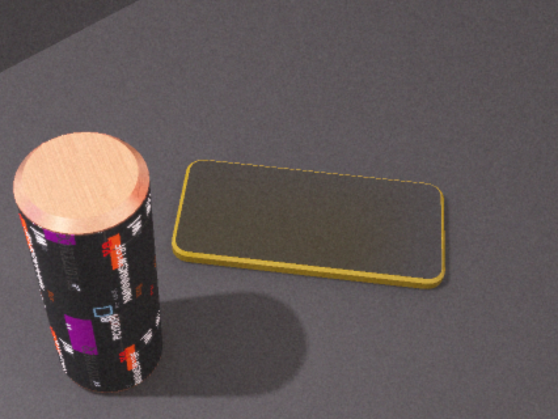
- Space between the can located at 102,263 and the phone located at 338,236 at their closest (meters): 0.040
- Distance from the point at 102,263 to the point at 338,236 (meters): 0.179
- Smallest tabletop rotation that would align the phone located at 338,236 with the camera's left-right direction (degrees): 5
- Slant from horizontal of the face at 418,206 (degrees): 0
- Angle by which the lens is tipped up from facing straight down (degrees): 40
